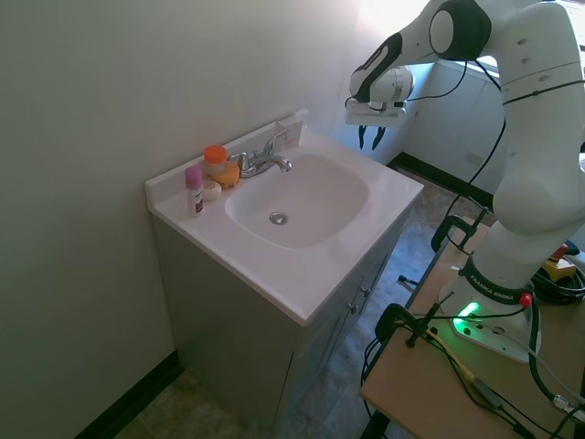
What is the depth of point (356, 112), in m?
1.18
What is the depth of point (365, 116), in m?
1.19
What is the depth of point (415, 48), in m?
0.81
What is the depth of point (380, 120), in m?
1.19
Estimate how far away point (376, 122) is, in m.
1.20
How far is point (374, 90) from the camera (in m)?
0.98
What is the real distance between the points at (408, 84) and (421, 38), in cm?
21.4
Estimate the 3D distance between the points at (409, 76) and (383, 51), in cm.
16.1
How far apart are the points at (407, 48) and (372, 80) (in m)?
0.13
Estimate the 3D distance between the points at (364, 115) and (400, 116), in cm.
11.9
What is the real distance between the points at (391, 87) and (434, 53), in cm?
19.5
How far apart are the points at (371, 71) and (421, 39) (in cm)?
16.2
